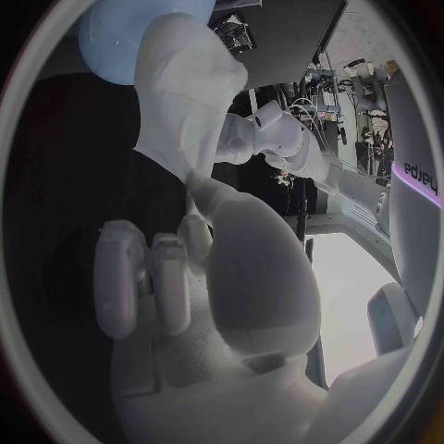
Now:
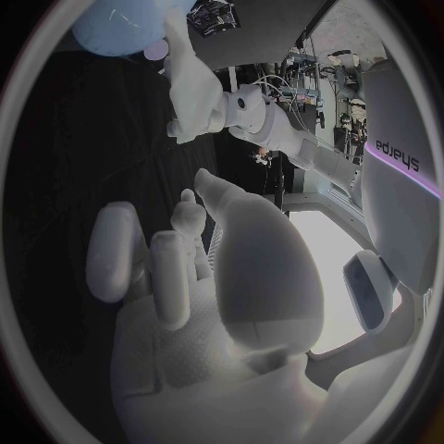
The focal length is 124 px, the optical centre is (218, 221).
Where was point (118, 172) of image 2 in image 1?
[142, 190]
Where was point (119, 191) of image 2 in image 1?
[142, 208]
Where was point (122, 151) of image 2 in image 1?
[146, 170]
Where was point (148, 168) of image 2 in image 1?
[171, 188]
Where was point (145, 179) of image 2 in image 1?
[168, 199]
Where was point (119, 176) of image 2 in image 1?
[142, 194]
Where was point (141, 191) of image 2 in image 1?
[164, 211]
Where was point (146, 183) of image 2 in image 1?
[169, 203]
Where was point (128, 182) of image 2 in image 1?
[150, 201]
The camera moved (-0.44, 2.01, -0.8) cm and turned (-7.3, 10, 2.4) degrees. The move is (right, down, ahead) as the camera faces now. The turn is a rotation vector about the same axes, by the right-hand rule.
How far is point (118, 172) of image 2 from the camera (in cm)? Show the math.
Same point in image 1: (142, 190)
Lens distortion: too large to triangulate
Estimated depth ~ 54.1 cm
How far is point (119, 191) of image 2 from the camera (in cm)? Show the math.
Same point in image 1: (142, 208)
Lens distortion: too large to triangulate
Estimated depth ~ 55.6 cm
